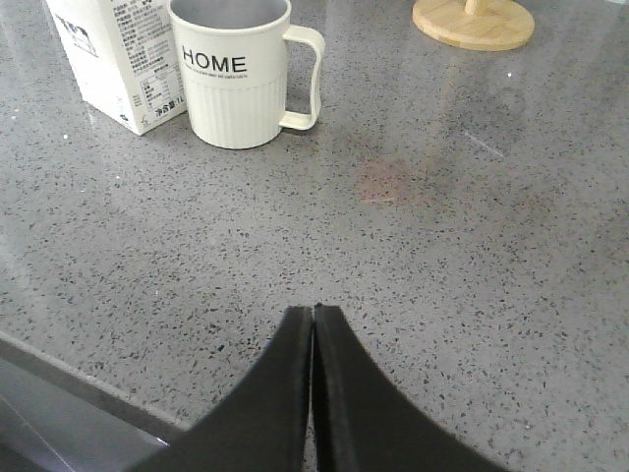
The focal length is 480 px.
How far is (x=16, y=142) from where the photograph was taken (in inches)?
14.18

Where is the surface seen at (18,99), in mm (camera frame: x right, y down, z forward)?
(-235, -100, 392)

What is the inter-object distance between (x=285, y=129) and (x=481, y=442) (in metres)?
0.263

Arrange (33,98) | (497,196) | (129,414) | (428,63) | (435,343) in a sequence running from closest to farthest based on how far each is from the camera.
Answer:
(129,414), (435,343), (497,196), (33,98), (428,63)

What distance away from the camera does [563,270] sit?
0.304 metres

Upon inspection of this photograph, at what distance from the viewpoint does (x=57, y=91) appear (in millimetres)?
403

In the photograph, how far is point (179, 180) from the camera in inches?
13.54

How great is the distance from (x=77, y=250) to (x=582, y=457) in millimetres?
292

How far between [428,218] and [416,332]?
0.307 feet

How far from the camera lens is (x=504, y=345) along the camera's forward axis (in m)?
0.263

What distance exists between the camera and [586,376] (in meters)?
0.254

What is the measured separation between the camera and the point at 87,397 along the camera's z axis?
24.8cm

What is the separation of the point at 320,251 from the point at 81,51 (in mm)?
228

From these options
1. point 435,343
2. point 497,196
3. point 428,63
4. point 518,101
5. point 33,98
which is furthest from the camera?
point 428,63

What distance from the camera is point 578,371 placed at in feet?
0.837

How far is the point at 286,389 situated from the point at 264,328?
0.190 meters

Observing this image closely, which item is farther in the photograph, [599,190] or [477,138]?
[477,138]

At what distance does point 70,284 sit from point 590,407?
0.932 ft

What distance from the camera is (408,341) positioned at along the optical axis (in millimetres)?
261

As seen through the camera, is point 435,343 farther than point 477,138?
No

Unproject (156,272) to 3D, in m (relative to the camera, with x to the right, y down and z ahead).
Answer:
(-0.091, 0.029, 0.287)

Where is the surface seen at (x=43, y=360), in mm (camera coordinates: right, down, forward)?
(-137, 69, 249)

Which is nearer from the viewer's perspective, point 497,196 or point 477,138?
point 497,196
